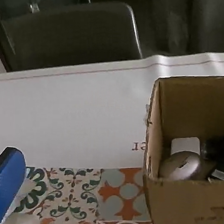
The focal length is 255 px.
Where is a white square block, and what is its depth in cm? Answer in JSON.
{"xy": [183, 146], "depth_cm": 36.9}
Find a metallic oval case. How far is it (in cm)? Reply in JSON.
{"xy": [180, 166], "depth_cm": 31.5}
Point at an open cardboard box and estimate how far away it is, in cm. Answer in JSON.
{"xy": [194, 205], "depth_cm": 23.7}
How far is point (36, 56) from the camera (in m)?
0.697
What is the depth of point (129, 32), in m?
0.645
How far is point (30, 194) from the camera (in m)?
0.376
